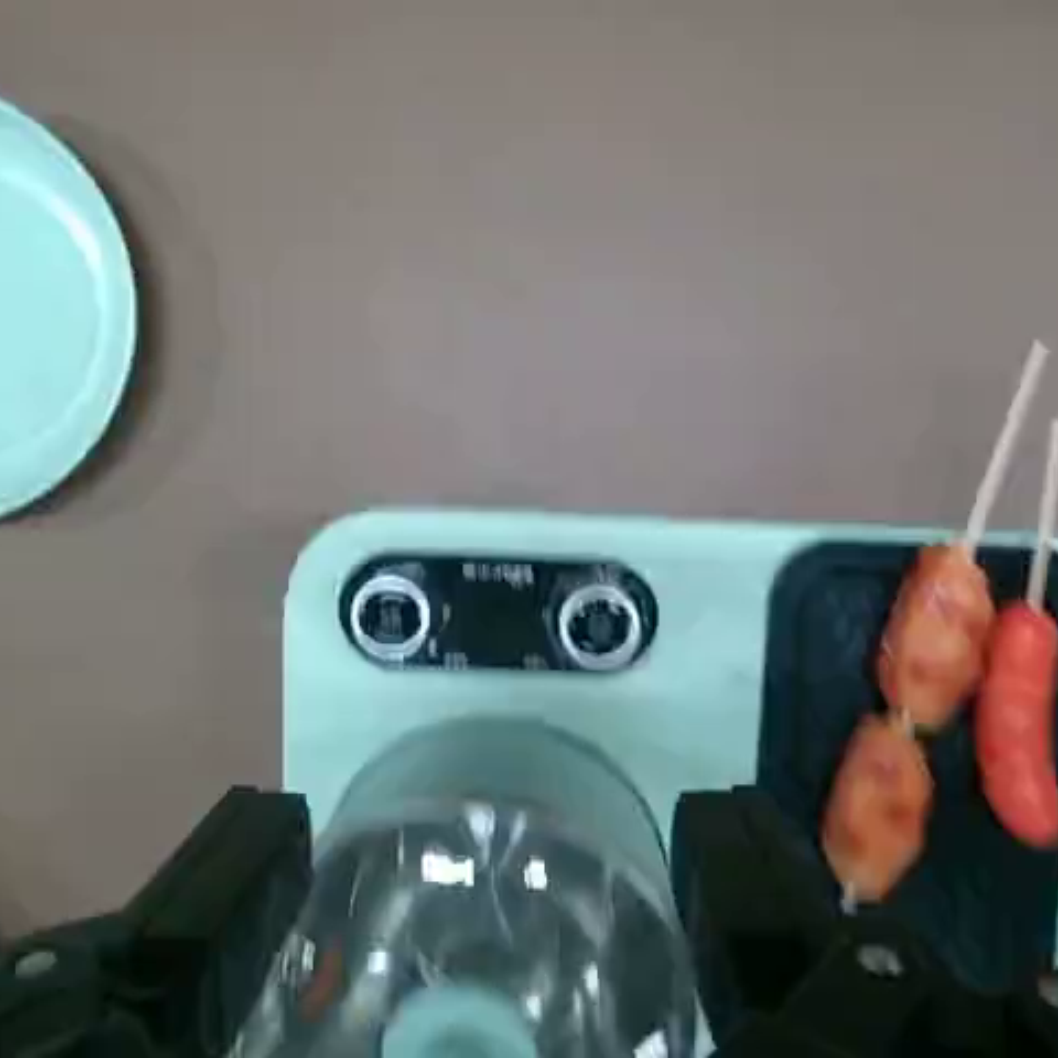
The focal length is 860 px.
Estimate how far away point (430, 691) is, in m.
0.36
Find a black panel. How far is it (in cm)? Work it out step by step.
Position in the image: (497, 616)
Edges: (497, 669), (498, 557)
Size in pixels = sqrt((498 - 497)**2 + (669 - 557)**2) = 112 px
Actual size ~ 4.8 cm
Distance from the camera = focal length * actual size / size in pixels = 860 * 4.8 / 112 = 36.9 cm
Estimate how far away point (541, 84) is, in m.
0.39
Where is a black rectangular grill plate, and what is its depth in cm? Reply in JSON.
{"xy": [803, 662], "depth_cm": 36.3}
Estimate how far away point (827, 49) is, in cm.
38.9
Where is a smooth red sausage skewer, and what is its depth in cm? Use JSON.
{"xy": [1021, 726], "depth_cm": 34.0}
